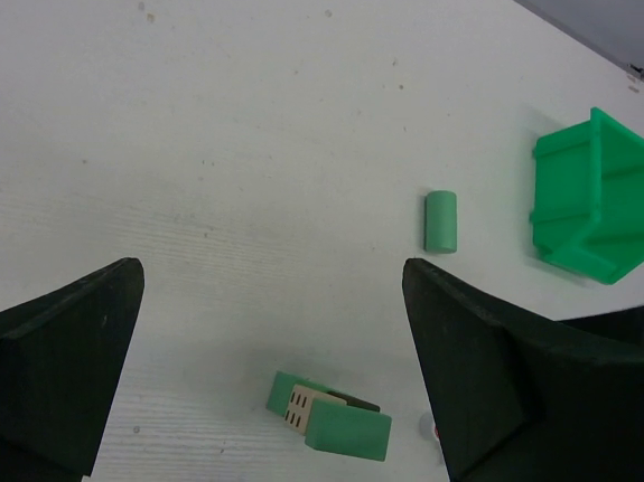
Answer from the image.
How far would the fingers have to move in a straight line to touch the green block at <346, 431>?
A: 28.8 cm
B: 18.3 cm
C: 45.2 cm
D: 71.2 cm
Answer:
B: 18.3 cm
